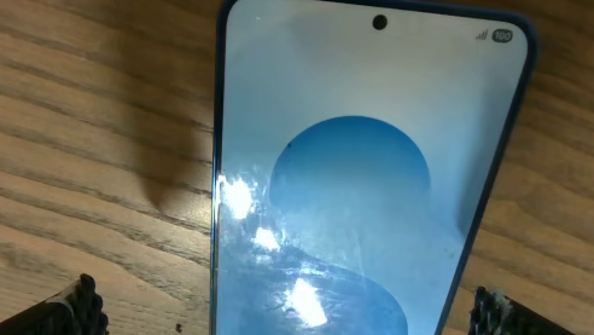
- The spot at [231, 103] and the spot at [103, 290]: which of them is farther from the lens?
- The spot at [103, 290].
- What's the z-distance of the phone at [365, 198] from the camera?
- About 10.8 centimeters.
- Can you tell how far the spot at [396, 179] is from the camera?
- About 10.5 centimeters.
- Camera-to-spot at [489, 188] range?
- About 10.8 centimeters.
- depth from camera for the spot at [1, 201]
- About 12.0 centimeters.
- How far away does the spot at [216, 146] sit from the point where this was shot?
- About 10.4 centimeters.
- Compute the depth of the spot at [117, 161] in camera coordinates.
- About 11.4 centimeters.
